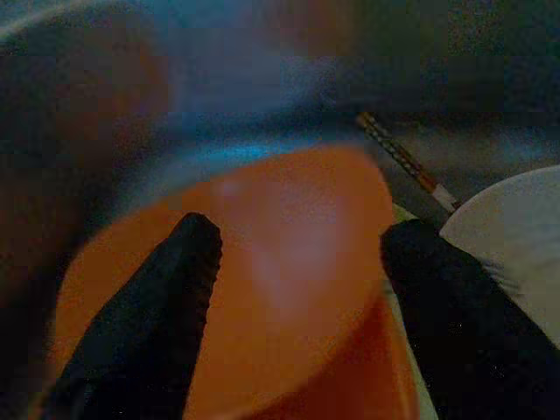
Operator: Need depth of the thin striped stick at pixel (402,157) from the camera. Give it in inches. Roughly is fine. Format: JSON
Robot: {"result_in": 12}
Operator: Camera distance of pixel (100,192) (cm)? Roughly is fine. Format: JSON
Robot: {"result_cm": 31}
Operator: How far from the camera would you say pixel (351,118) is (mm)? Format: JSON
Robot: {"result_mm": 318}
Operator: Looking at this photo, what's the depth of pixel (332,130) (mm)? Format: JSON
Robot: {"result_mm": 326}
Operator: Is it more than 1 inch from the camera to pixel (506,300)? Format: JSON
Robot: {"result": true}
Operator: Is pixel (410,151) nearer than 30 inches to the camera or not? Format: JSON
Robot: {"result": true}
